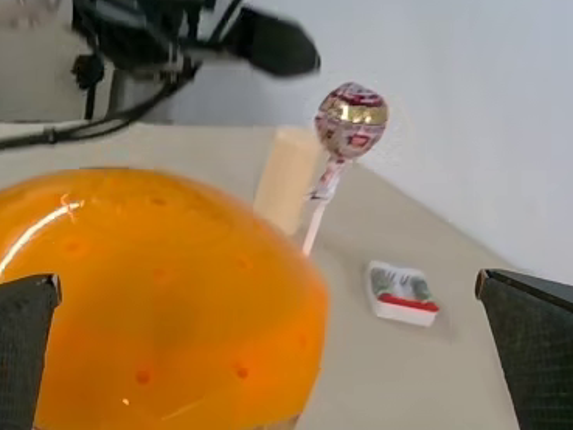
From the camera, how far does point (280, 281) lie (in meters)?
0.20

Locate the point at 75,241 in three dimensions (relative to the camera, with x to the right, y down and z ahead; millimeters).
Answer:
(-66, 8, 186)

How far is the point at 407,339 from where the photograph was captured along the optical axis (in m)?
0.56

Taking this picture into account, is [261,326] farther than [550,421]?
Yes

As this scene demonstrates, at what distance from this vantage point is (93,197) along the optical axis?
0.682ft

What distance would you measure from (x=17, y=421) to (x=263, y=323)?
0.364ft

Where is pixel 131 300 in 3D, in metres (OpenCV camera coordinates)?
(-0.045, 0.024, 0.172)

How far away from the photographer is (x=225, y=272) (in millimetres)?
192

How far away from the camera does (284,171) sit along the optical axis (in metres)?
0.66

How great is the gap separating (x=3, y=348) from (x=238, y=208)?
0.524ft

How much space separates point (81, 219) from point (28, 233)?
0.02 m

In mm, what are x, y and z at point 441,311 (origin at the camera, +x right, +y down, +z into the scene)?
(152, 96, 618)

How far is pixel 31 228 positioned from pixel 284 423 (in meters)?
0.10

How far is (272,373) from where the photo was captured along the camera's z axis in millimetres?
182

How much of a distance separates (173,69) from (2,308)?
0.780 ft

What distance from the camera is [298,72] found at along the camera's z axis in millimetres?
313

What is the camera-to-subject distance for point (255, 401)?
177mm

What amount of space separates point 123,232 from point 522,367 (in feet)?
0.44

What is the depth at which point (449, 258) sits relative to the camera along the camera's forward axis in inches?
29.27

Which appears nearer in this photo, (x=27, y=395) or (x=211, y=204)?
(x=27, y=395)
